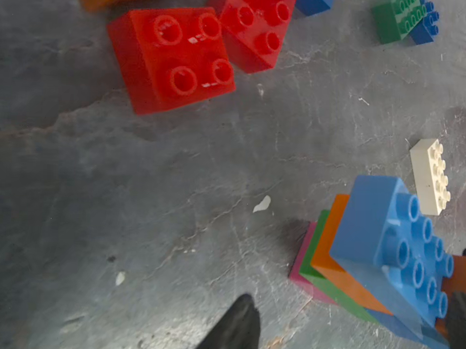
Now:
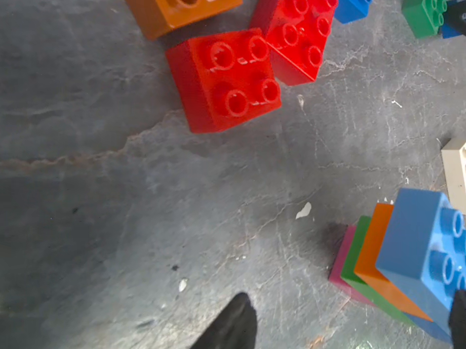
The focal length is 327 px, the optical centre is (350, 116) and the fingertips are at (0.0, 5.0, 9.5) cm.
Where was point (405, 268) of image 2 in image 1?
[359, 254]
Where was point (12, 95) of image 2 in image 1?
out of view
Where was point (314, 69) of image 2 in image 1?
[272, 55]
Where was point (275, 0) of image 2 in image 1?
out of view
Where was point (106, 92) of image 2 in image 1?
[34, 63]
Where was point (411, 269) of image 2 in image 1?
[365, 254]
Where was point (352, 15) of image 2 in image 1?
[315, 5]
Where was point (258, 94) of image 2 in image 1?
[209, 74]
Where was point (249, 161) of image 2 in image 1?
[201, 148]
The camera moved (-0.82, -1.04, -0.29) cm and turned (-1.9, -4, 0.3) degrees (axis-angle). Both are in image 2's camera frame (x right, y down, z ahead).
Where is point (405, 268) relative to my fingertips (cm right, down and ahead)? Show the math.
In image 1: (359, 254)
Lens distortion: small
Without the rotation = (359, 254) rotated by (1.9, 4, -0.3) degrees = (382, 242)
Parallax in y = 242 - 268 = -26 px
Pixels from centre = 242 - 116 = 126 px
Depth = (focal length * move down - pixels from centre * move ahead) / parallax = (327 * (-1.04) - 126 * (-0.29)) / (-26) = (-340.08 - (-36.54)) / (-26) = -303.54 / (-26) = 11.7 cm
Right of the camera: about 2.0 cm
Down from the camera: about 5.1 cm
Offset = (right, down, depth) - fingertips = (2.0, 5.1, 11.7) - (0.0, 5.0, 9.5) = (2.0, 0.1, 2.2) cm
Between the fingers? no
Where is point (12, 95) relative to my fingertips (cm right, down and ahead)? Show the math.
In image 1: out of view, so can't triangulate
Depth: about 8.9 cm
Right of the camera = (x - centre x) * depth / focal length = (12 - 350) * 8.9 / 327 = -9.2 cm
Down from the camera = (y - centre y) * depth / focal length = (95 - 116) * 8.9 / 327 = -0.6 cm
Offset = (right, down, depth) - fingertips = (-9.2, -0.6, 8.9) - (0.0, 5.0, 9.5) = (-9.2, -5.6, -0.6) cm
Between the fingers? no
